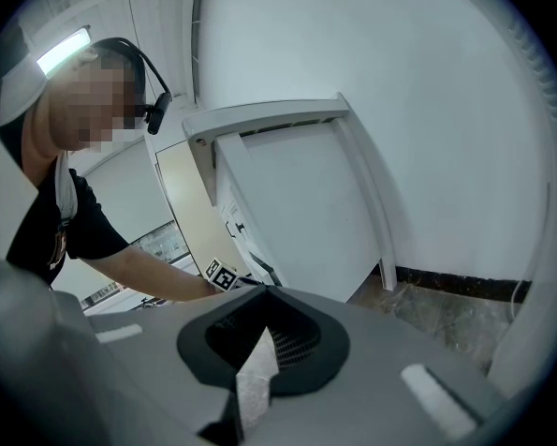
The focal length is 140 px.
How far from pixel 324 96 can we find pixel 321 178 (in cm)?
36.7

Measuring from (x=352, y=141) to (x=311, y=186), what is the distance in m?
0.262

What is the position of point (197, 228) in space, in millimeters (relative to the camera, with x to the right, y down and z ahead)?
(-818, 57, 1300)

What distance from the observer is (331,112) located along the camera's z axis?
14.01 inches

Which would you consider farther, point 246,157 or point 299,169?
point 299,169

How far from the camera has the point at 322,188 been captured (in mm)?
379

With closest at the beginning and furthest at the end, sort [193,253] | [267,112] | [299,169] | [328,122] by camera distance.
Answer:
[267,112] < [299,169] < [328,122] < [193,253]

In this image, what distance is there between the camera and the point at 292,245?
323 millimetres

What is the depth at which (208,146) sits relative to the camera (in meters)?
0.265

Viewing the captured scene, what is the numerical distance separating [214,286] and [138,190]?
2.507 m

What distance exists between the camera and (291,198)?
332mm

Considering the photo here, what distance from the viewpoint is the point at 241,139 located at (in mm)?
261

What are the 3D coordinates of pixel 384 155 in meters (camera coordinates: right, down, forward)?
(0.350, -0.218, 0.380)

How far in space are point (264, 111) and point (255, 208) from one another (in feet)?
0.702

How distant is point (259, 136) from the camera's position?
1.005 feet

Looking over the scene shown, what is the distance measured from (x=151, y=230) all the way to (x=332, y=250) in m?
2.546

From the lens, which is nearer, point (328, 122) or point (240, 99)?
point (328, 122)

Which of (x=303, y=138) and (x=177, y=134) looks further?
(x=177, y=134)

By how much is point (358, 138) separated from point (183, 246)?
257.3cm

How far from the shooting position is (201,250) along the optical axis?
1274 millimetres

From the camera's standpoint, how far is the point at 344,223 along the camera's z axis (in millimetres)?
413

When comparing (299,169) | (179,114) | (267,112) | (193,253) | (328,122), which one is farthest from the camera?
(179,114)

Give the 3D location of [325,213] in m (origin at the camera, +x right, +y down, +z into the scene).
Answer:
(0.128, -0.026, 0.378)
